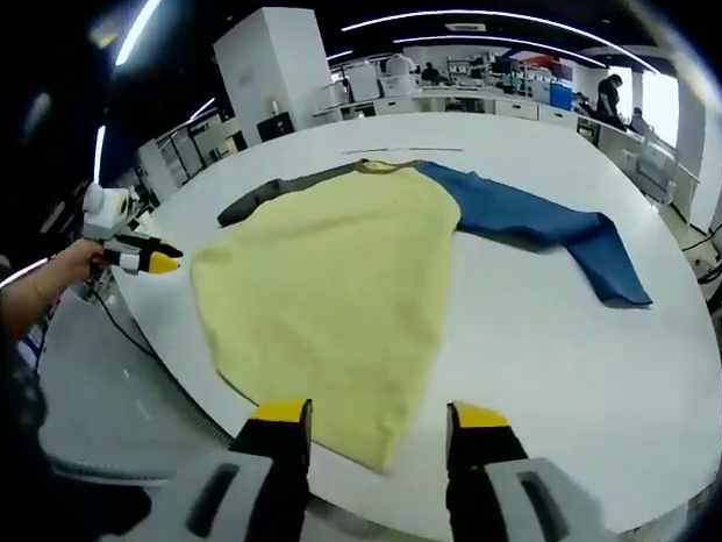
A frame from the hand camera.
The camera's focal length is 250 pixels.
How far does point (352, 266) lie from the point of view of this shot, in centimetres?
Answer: around 23.9 centimetres
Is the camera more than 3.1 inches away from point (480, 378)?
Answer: yep
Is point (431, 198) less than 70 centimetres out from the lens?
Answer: yep
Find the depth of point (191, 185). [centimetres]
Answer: around 114.7 centimetres
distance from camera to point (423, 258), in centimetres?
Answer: around 22.1 centimetres
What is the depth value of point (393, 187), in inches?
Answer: around 13.6 inches
